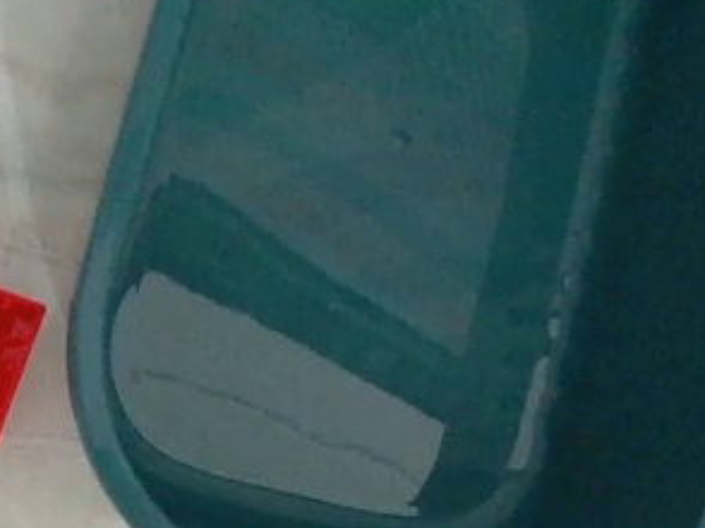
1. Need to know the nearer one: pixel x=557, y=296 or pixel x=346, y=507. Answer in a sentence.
Between pixel x=557, y=296 and pixel x=346, y=507, the one more in the foreground is pixel x=346, y=507.
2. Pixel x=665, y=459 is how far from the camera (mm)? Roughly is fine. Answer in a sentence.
The z-distance from the camera to pixel x=665, y=459 is 238mm.
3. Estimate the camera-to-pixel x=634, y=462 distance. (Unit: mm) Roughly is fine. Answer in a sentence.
From where the picture was taken, pixel x=634, y=462 is about 246mm away.
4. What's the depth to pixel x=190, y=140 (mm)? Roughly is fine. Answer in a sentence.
The range from the camera to pixel x=190, y=140 is 241mm.
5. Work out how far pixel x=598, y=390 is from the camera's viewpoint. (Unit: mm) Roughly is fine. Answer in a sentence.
Pixel x=598, y=390 appears at a camera distance of 269mm.
